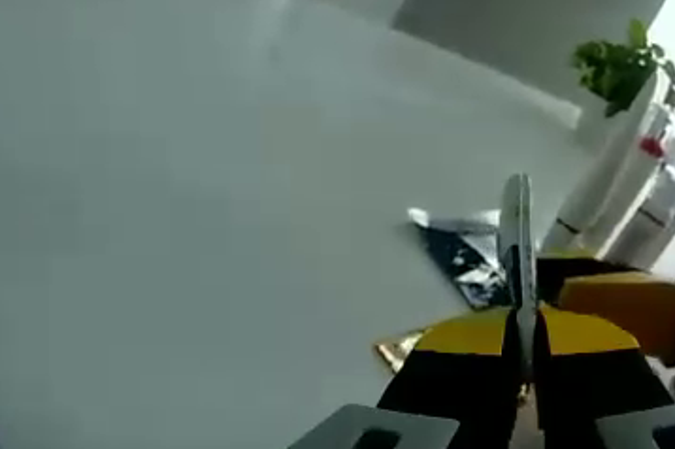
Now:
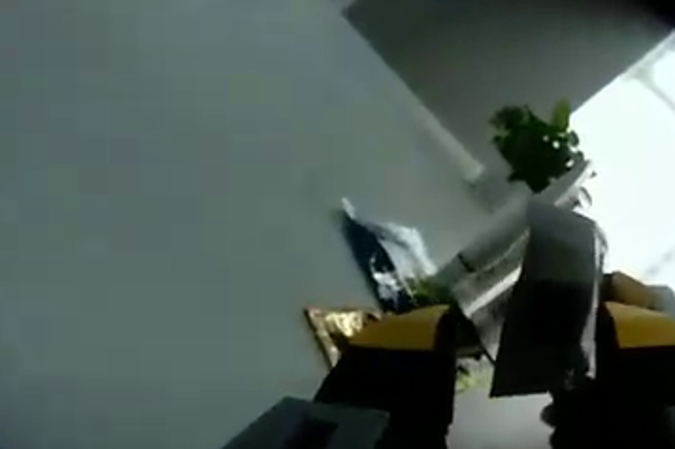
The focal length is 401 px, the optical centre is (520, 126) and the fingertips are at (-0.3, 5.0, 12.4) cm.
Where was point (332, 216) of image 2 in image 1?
[401, 229]
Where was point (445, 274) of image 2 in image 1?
[550, 244]
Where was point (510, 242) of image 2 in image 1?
[607, 187]
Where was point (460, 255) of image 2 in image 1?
[559, 219]
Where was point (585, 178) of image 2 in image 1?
[667, 88]
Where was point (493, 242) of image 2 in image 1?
[587, 193]
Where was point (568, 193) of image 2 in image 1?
[650, 112]
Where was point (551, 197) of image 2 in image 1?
[635, 122]
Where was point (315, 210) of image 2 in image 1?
[380, 231]
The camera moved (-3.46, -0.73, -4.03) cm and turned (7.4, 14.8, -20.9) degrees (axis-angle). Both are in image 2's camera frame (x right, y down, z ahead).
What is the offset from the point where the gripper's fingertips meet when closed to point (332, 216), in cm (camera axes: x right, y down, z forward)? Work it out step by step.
Match in image 1: (401, 229)
Lens distortion: too large to triangulate
Depth by eye ≈ 26.3 cm
Right of the camera ≈ -13.6 cm
Down from the camera ≈ 6.5 cm
From the fingertips = (right, down, depth) - fingertips = (-13.6, 6.5, 26.3) - (-0.3, 5.0, 12.4) = (-13.3, 1.5, 13.9) cm
Between the fingers? no
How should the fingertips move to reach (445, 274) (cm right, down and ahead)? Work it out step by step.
Match in image 1: (550, 244)
Lens distortion: small
With the camera's turn undone = (550, 244) rotated by (-7.4, -14.8, 20.9) degrees = (389, 290)
Shift in x = 389 - 445 = -56 px
Pixels from centre = 389 - 520 = -131 px
Depth = (focal length * move right - pixels from centre * move ahead) / shift = (401 * (-3.46) - (-131) * (-4.03)) / (-56) = (-1387.46 - 527.93) / (-56) = -1915.39 / (-56) = 34.2 cm
Right of the camera ≈ -6.8 cm
Down from the camera ≈ 13.5 cm
From the fingertips = (right, down, depth) - fingertips = (-6.8, 13.5, 34.2) - (-0.3, 5.0, 12.4) = (-6.5, 8.5, 21.8) cm
Between the fingers? no
